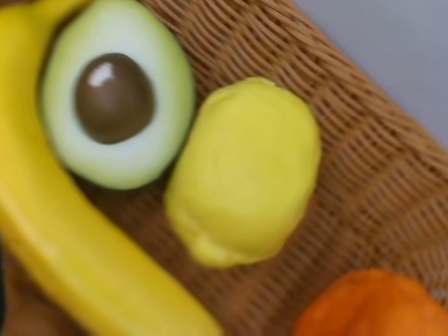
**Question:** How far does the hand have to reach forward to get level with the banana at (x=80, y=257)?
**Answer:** approximately 8.7 centimeters

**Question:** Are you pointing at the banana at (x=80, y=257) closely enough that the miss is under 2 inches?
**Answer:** no

